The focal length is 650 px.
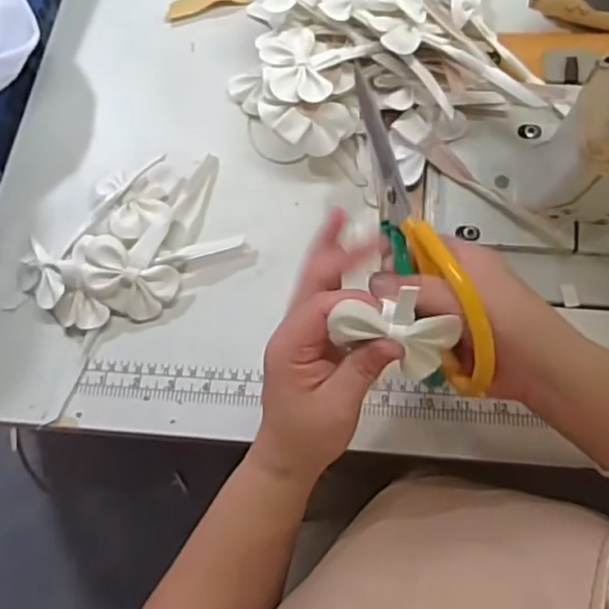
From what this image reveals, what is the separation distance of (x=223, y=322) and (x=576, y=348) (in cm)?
25.4

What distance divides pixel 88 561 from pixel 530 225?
98.3cm

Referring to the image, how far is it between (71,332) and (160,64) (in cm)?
25.0

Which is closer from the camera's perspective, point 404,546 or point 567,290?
point 404,546

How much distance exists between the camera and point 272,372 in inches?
14.44

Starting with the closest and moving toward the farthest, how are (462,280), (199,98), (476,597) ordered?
(476,597)
(462,280)
(199,98)

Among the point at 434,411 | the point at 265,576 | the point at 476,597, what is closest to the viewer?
the point at 476,597

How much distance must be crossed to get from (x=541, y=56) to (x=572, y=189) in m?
0.14

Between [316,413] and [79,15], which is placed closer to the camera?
[316,413]

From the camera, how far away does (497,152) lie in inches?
19.13

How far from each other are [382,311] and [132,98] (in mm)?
350

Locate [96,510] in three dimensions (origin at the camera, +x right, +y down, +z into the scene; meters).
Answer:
(-0.338, 0.334, 1.125)

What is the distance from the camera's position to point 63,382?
484 millimetres

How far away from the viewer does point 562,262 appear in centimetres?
46.2

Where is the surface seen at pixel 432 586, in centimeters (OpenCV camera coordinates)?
(5.9, 12.7, 30.1)

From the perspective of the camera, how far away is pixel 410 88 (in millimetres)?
481

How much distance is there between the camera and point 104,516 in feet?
3.65

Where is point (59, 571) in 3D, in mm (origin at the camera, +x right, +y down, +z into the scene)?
(-409, 446, 1168)

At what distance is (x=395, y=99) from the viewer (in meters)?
0.48

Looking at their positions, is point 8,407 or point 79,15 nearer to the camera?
point 8,407

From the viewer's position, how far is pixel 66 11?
1.965ft

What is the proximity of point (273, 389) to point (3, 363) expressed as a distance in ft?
0.78

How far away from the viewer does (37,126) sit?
564 mm
